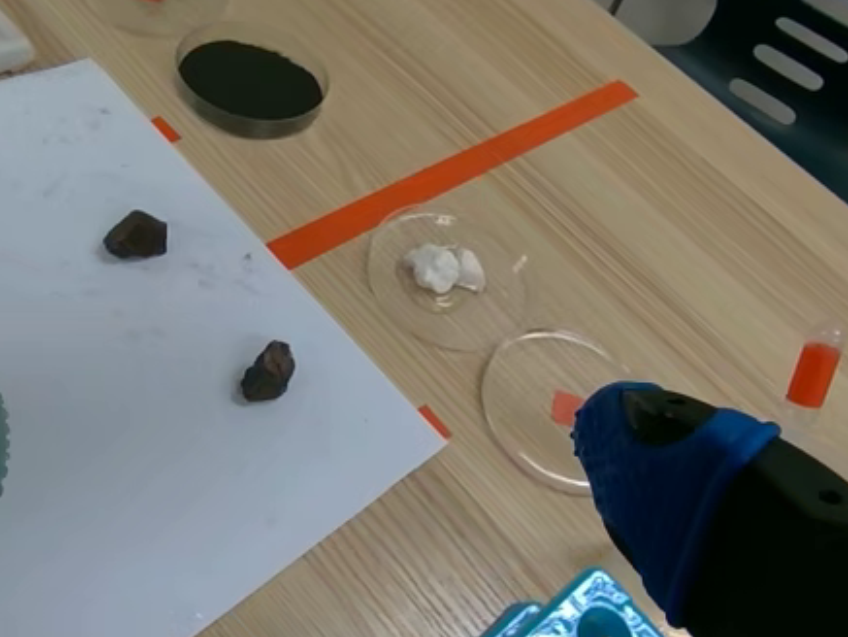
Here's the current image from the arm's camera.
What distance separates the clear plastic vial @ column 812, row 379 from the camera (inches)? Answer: 10.3 inches
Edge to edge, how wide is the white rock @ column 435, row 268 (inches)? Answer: 1.0 inches
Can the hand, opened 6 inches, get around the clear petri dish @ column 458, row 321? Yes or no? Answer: Yes
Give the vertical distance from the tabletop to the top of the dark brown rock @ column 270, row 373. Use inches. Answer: 0.8 inches
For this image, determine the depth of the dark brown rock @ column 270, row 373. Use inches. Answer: 12.9 inches
